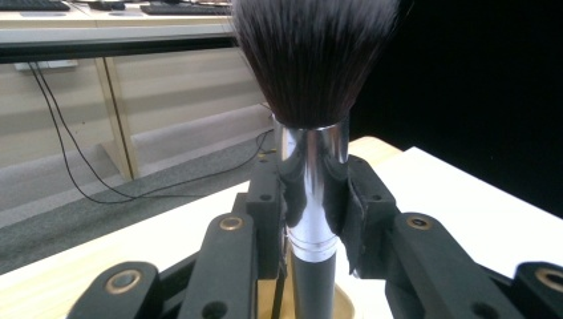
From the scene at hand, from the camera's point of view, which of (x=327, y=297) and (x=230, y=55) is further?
(x=230, y=55)

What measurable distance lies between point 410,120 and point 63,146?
138.0cm

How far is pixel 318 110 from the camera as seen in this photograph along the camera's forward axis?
0.073 metres

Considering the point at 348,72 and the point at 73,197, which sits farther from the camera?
the point at 73,197

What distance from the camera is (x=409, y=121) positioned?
1136mm

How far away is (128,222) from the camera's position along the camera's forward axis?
1232 millimetres

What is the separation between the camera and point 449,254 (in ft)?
0.197

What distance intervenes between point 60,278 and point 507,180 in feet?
3.797

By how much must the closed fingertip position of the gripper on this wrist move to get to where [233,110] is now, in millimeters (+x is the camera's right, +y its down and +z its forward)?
(-293, -289, 1554)

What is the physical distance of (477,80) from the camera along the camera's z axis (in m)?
0.912

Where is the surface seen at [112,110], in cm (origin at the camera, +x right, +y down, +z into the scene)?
(-72.1, -20.6, 121.6)

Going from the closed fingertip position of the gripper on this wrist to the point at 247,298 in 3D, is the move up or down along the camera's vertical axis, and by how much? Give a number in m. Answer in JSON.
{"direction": "down", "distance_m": 0.016}

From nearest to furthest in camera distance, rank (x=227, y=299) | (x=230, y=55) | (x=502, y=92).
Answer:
(x=227, y=299) < (x=502, y=92) < (x=230, y=55)

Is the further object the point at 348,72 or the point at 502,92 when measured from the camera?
the point at 502,92

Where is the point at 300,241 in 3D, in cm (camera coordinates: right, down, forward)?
(0.6, 2.6, 9.3)

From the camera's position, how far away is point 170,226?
37.0 cm

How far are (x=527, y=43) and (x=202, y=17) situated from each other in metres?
1.155

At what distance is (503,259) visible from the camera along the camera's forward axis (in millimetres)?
350

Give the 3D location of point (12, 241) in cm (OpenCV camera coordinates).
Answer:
(-102.8, 31.1, 109.3)

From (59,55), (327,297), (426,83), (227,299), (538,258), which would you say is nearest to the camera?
(227,299)

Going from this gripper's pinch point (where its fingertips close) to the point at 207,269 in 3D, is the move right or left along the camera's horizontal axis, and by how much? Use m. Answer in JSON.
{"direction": "left", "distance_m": 0.024}

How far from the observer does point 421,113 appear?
1.093 meters

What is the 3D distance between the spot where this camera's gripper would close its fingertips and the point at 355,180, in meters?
0.029

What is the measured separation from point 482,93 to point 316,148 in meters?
1.067

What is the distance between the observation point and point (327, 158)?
8.0cm

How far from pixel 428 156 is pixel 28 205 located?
4.892 feet
